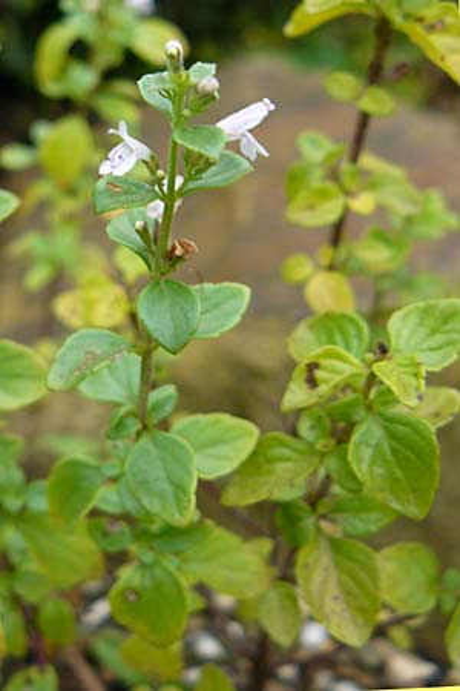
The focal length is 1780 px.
The real-world length of the green leaf @ (341, 587) comes to approximately 1.0 inches.
Width-wise, the oval green leaf @ (169, 314) comes in at 0.6 inches.
The green leaf @ (341, 587) is approximately 0.7 inches in width.
